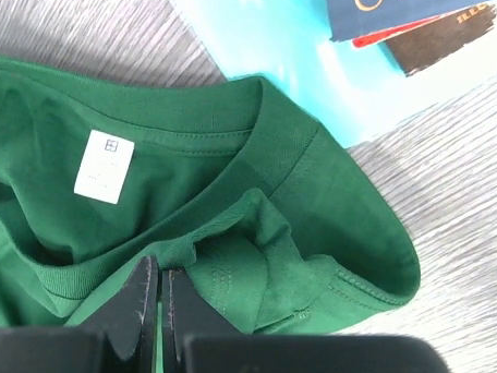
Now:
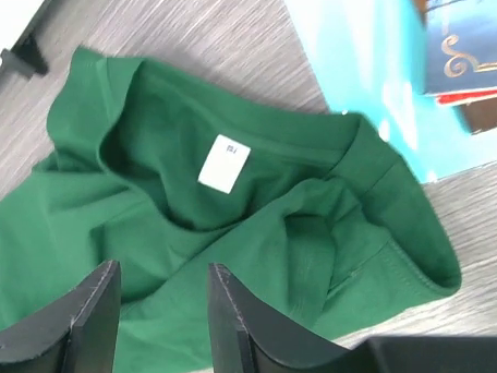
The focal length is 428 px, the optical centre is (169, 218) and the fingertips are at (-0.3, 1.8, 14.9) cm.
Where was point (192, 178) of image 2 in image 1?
[65, 190]
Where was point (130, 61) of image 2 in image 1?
out of view
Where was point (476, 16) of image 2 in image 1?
out of view
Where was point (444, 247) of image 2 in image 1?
[392, 225]
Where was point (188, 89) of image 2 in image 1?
[37, 77]
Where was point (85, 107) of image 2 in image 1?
out of view
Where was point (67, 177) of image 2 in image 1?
out of view
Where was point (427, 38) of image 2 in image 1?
out of view
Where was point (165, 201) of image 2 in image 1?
[30, 229]
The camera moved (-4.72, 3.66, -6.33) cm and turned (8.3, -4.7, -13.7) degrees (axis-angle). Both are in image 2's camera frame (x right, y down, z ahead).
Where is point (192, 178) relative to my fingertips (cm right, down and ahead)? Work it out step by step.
Match in image 1: (65, 190)
Lens distortion: small
Without the rotation = (65, 190) rotated by (-8.3, 4.7, 13.7) degrees = (104, 232)
Shift in x = 104 − 192 = -88 px
Pixels from centre = 104 − 169 = -65 px
Depth = (focal length × move right − pixels from centre × move ahead) ÷ shift = (428 × (-4.72) − (-65) × (-6.33)) ÷ (-88) = (-2020.16 − 411.45) ÷ (-88) = -2431.61 ÷ (-88) = 27.6 cm
Right of the camera = (x − centre x) × depth ÷ focal length = (192 − 169) × 27.6 ÷ 428 = 1.5 cm
Down from the camera = (y − centre y) × depth ÷ focal length = (178 − 218) × 27.6 ÷ 428 = -2.6 cm
Offset = (right, down, depth) − fingertips = (1.5, -2.6, 27.6) − (-0.3, 1.8, 14.9) = (1.8, -4.4, 12.7) cm
Between the fingers? no
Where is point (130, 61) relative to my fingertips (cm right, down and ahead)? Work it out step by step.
Match in image 1: out of view, so can't triangulate
Depth ≈ 28.5 cm
Right of the camera = (x − centre x) × depth ÷ focal length = (130 − 169) × 28.5 ÷ 428 = -2.6 cm
Down from the camera = (y − centre y) × depth ÷ focal length = (61 − 218) × 28.5 ÷ 428 = -10.5 cm
Offset = (right, down, depth) − fingertips = (-2.6, -10.5, 28.5) − (-0.3, 1.8, 14.9) = (-2.3, -12.3, 13.6) cm
Between the fingers? no
